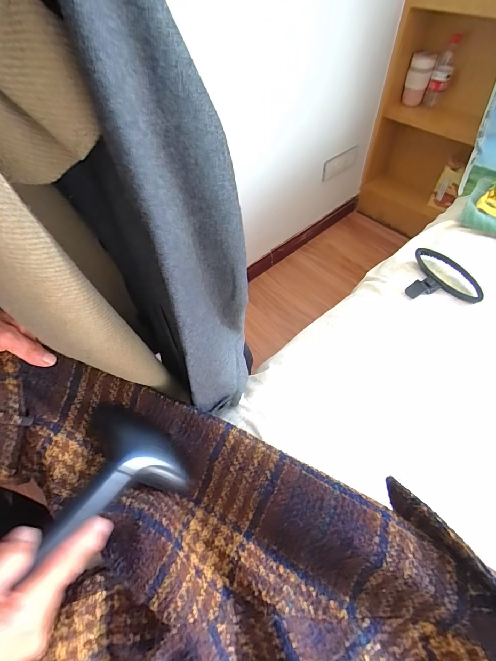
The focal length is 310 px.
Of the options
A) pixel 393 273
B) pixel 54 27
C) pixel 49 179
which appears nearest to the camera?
pixel 54 27

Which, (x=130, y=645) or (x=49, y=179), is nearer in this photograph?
(x=49, y=179)

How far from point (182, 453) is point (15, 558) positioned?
0.188 meters

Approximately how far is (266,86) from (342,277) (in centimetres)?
73.4

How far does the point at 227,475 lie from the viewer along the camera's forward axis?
0.390 meters

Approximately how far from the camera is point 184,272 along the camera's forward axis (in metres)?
0.275

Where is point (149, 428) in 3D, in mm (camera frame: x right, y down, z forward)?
(-132, 131, 420)

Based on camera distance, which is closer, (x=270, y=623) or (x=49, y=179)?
(x=49, y=179)

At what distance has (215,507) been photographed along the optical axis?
1.314 feet

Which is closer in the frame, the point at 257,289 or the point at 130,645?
the point at 130,645

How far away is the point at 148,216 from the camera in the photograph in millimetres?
210

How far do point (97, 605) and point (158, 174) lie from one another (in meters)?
0.440

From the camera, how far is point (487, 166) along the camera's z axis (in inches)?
30.24

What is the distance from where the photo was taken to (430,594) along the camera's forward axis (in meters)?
0.312

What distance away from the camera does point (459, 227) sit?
67.1 centimetres

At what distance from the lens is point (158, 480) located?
391mm

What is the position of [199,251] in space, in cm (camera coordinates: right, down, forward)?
(-5.0, -8.1, 32.2)

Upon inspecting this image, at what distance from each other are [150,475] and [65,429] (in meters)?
0.120

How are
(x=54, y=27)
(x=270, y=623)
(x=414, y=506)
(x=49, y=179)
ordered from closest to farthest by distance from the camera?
(x=54, y=27) < (x=49, y=179) < (x=270, y=623) < (x=414, y=506)

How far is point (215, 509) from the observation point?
399mm

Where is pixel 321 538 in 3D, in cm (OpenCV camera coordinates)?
(8.3, 23.2, 35.1)

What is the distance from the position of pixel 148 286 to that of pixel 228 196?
6.66 inches

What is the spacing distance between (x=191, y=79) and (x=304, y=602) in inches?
18.98
